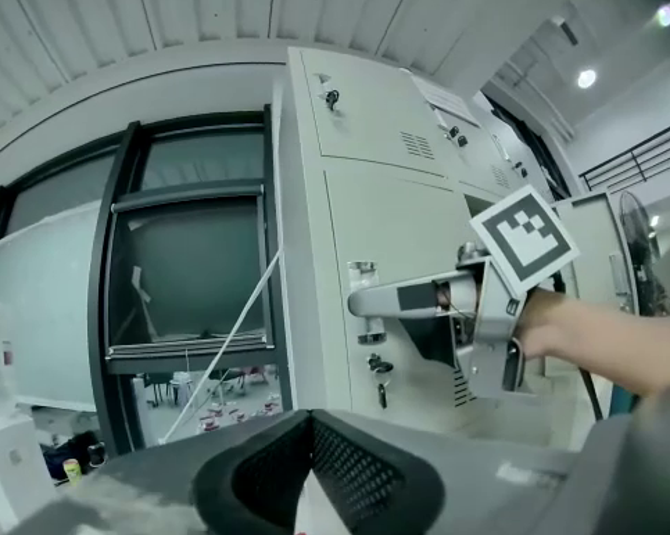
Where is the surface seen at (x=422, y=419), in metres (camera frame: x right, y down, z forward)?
(0.131, 0.206, 0.241)

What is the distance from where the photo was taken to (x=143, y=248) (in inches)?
34.36

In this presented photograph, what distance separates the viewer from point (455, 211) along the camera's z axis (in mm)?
374

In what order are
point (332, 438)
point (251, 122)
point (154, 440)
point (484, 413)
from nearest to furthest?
point (332, 438) < point (484, 413) < point (154, 440) < point (251, 122)

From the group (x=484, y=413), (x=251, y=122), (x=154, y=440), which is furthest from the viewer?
(x=251, y=122)

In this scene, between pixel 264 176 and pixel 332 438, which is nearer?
pixel 332 438

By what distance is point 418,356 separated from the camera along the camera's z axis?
0.869ft

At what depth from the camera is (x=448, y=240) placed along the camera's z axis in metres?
0.344

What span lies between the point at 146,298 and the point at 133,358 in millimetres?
335

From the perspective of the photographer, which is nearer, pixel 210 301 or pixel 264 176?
pixel 210 301

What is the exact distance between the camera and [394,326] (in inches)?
10.49

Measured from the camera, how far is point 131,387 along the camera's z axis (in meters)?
0.678

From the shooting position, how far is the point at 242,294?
0.956m

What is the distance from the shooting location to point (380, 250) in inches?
11.59

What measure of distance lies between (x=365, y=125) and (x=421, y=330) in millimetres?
373

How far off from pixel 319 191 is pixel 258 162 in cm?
118.2

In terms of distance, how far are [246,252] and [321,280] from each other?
2.857ft

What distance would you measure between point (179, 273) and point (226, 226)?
1.155 feet

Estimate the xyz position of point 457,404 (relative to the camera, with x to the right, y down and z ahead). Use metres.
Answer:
(0.197, 0.201, 0.264)

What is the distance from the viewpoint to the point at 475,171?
1.473ft

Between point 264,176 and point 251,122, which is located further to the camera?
point 251,122

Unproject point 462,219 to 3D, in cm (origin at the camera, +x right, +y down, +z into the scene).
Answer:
(23.8, -9.4, 37.4)

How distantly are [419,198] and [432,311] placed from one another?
24.9 centimetres
